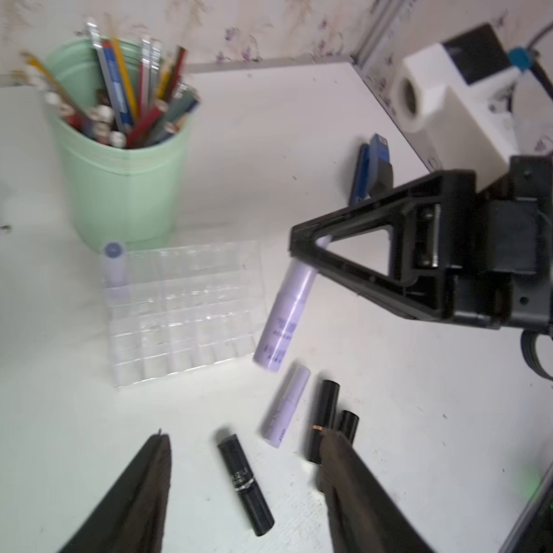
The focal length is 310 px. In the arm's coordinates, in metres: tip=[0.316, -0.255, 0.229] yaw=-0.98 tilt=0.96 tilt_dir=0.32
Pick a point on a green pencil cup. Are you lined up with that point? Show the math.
Green pencil cup: pixel (123, 185)
Spot straight below the gripper: (164, 435)
Error right in the image ≈ -0.059 m
Error up in the image ≈ 0.155 m
Image right, in the arm's axes = (cos(yaw), sin(yaw)) = (cos(-0.98), sin(-0.98)) = (0.557, -0.830)
Image up, in the arm's axes = (-sin(yaw), cos(yaw)) = (0.830, 0.557)
Move = error right * image right + error up * image up = -0.059 * (0.557, -0.830) + 0.155 * (0.830, 0.557) = (0.096, 0.135) m
Target = tip + move = (0.316, -0.255) + (0.096, 0.135) = (0.412, -0.120) m
Distance to move = sqrt(0.096^2 + 0.135^2) = 0.166 m
Lined up (within 0.02 m)? 0.166 >= 0.02, so no
